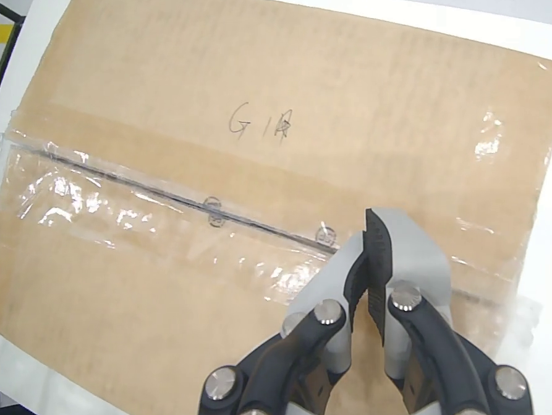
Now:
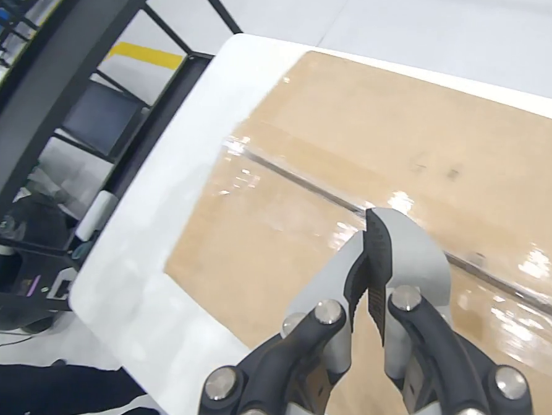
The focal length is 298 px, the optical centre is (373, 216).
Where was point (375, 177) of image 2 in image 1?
[188, 149]
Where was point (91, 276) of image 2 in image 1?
out of view
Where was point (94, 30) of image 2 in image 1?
out of view
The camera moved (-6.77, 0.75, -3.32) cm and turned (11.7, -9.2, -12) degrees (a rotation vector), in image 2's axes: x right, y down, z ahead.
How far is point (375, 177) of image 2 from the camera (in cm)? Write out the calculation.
In image 1: (188, 149)
Lens distortion: small
Corrected for the turn = (188, 149) rotated by (-11.7, 9.2, 12) degrees = (263, 185)
Parallax in x = 263 - 375 = -112 px
Pixels from centre = 263 - 373 = -110 px
Depth = (focal length * move right - pixels from centre * move ahead) / parallax = (298 * (-6.77) - (-110) * (-3.32)) / (-112) = (-2017.46 - 365.2) / (-112) = -2382.66 / (-112) = 21.3 cm
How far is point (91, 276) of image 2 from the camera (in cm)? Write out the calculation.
In image 1: out of view, so can't triangulate
Depth ≈ 48.0 cm
